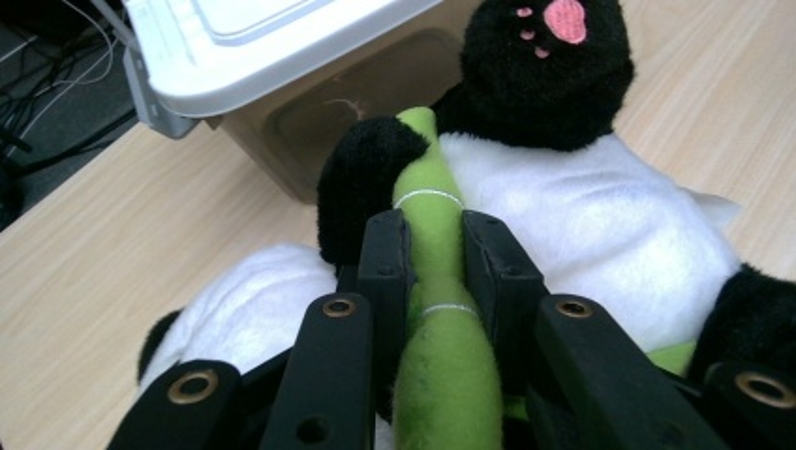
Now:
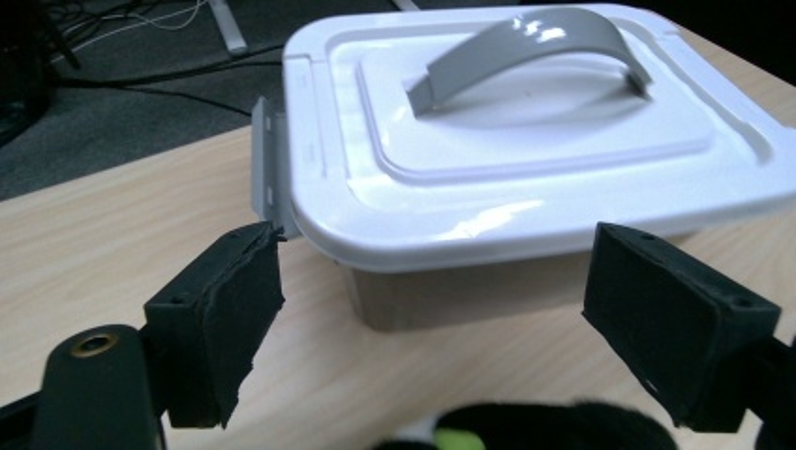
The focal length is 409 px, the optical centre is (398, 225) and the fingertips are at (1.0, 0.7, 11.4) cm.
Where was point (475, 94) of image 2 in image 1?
out of view
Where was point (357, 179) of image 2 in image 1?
[200, 58]
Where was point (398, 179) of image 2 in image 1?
[230, 44]
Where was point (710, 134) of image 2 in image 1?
out of view
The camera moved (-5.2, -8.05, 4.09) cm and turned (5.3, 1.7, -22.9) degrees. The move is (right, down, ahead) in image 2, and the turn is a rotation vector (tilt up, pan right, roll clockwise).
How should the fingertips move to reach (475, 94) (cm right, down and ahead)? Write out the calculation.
In image 1: out of view, so can't triangulate
Estimated depth ≈ 20.3 cm
Right of the camera = (x − centre x) × depth ÷ focal length = (475 − 398) × 20.3 ÷ 409 = 3.8 cm
Down from the camera = (y − centre y) × depth ÷ focal length = (94 − 225) × 20.3 ÷ 409 = -6.5 cm
Offset = (right, down, depth) − fingertips = (3.8, -6.5, 20.3) − (1.0, 0.7, 11.4) = (2.8, -7.2, 8.9) cm
Would the fingertips close on that exact spot? no
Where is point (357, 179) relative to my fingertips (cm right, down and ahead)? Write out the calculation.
In image 1: (200, 58)
Lens distortion: small
Corrected for the turn = (200, 58) rotated by (-5.3, -1.7, 22.9) degrees = (265, 35)
Parallax in y = 35 − 179 = -144 px
Pixels from centre = 35 − 225 = -190 px
Depth = (focal length × move down − pixels from centre × move ahead) ÷ parallax = (409 × (-8.05) − (-190) × 4.09) ÷ (-144) = (-3292.45 − (-777.1)) ÷ (-144) = -2515.35 ÷ (-144) = 17.5 cm
Right of the camera = (x − centre x) × depth ÷ focal length = (357 − 398) × 17.5 ÷ 409 = -1.8 cm
Down from the camera = (y − centre y) × depth ÷ focal length = (179 − 225) × 17.5 ÷ 409 = -2.0 cm
Offset = (right, down, depth) − fingertips = (-1.8, -2.0, 17.5) − (1.0, 0.7, 11.4) = (-2.8, -2.7, 6.1) cm
Would the fingertips close on that exact spot? no
